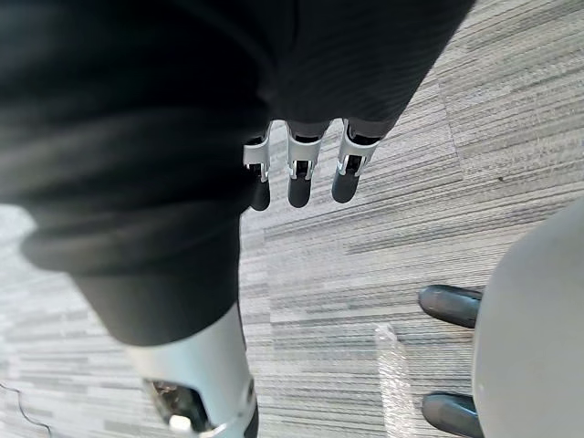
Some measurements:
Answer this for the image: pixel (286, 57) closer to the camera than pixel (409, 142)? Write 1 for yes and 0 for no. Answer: 1
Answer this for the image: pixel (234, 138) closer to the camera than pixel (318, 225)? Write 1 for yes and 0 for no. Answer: 1
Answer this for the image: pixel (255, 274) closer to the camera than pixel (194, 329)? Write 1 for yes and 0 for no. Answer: 0
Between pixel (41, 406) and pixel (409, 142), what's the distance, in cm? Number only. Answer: 175.4
